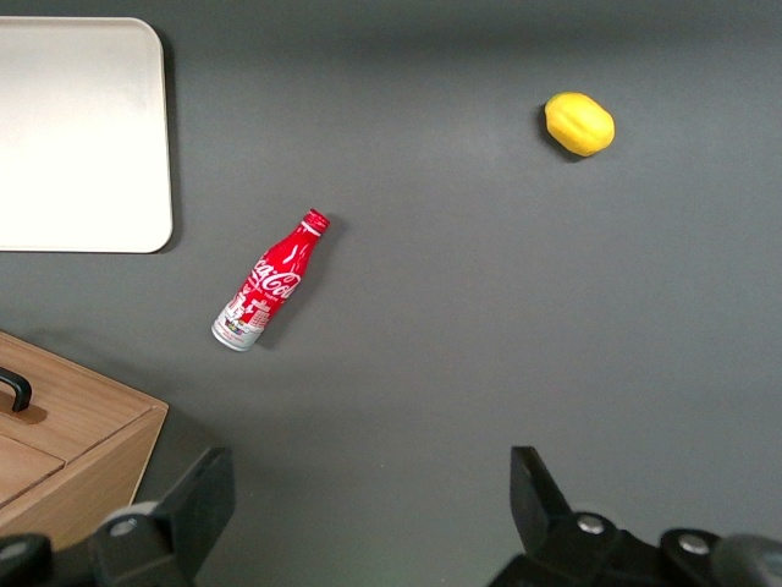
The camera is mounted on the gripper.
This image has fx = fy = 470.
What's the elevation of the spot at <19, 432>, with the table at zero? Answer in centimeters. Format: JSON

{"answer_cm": 16.2}

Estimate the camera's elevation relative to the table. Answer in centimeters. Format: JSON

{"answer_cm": 57.3}

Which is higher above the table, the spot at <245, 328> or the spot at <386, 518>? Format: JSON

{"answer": "spot at <245, 328>"}

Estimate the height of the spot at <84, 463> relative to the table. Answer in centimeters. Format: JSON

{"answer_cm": 16.5}

